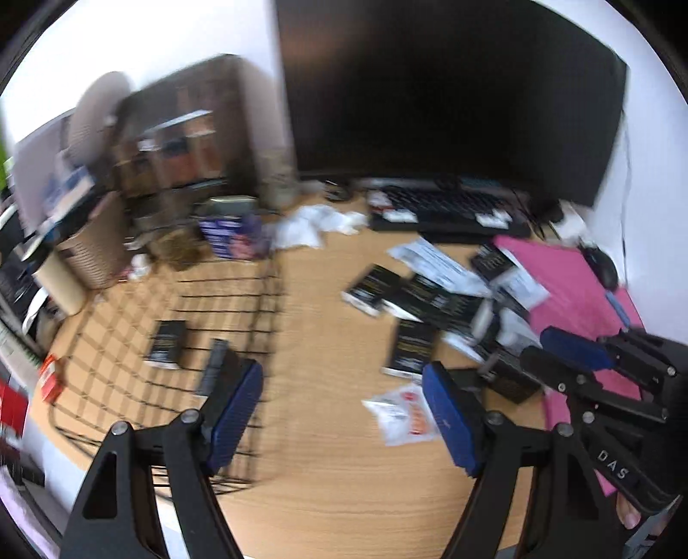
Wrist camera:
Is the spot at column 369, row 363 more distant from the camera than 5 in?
Yes.

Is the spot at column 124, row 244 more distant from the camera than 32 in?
No.

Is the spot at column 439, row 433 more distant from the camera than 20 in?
No.

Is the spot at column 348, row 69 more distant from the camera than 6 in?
Yes.

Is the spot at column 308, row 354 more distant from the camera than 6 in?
Yes.

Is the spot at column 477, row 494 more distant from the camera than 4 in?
No.

